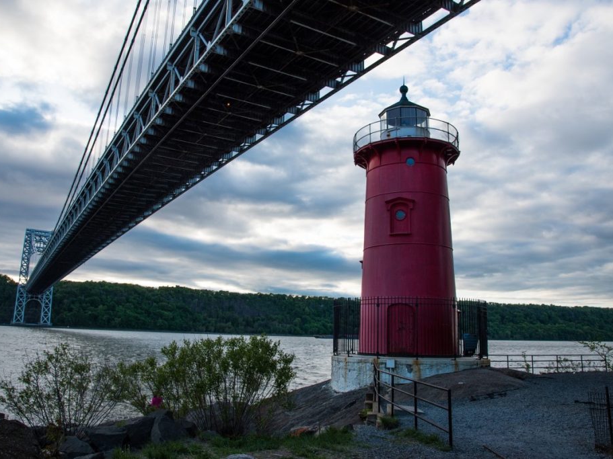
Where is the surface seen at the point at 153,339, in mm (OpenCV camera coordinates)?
(-21473, 15420, 77702)

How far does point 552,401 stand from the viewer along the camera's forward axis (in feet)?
35.9

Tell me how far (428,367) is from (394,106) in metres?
7.70

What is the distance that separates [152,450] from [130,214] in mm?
27738

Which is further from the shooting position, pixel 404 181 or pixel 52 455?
pixel 404 181

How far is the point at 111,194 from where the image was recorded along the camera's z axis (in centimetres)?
2867

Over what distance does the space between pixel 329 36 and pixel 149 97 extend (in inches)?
368

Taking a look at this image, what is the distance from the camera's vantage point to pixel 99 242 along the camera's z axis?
138 ft

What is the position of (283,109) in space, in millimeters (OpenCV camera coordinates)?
(-752, -3953, 18237)

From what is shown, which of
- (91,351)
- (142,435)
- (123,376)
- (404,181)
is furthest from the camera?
(91,351)

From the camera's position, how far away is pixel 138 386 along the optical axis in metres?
12.2

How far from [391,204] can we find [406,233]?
0.96 metres

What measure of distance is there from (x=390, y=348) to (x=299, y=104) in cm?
797

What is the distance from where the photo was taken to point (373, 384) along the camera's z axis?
44.2 ft

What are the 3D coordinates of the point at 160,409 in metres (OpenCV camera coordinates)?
(-2.76, 3.40, 10.44)

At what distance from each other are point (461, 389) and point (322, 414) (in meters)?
3.37

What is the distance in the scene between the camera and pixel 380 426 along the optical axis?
9.12 m

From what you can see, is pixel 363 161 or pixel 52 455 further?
pixel 363 161

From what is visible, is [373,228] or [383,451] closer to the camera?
[383,451]

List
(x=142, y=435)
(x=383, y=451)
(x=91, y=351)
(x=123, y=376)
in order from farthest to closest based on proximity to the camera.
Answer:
(x=91, y=351) → (x=123, y=376) → (x=142, y=435) → (x=383, y=451)

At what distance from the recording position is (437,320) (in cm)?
1510

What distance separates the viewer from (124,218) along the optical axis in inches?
1371

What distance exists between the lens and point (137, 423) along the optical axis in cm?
957
